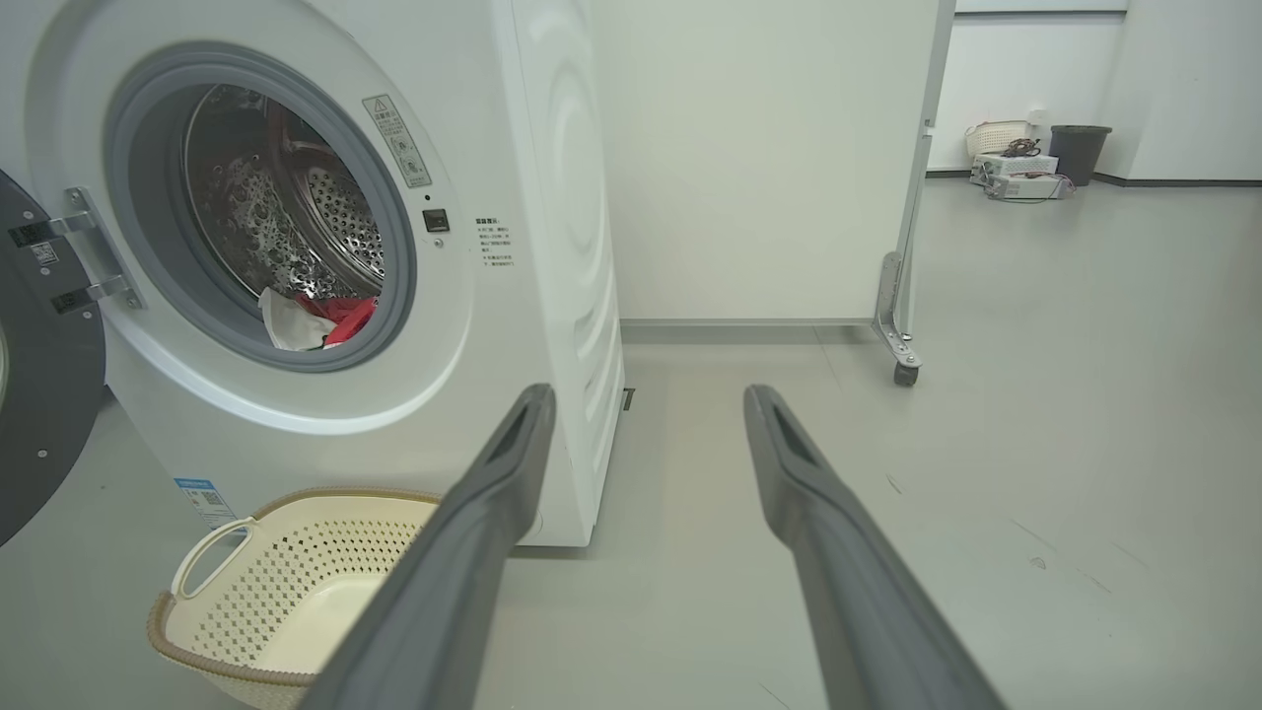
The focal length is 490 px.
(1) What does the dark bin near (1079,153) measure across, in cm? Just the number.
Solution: 23.3
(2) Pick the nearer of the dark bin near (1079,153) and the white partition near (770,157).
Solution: white partition
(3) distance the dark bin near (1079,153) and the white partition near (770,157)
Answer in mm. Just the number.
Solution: 2375
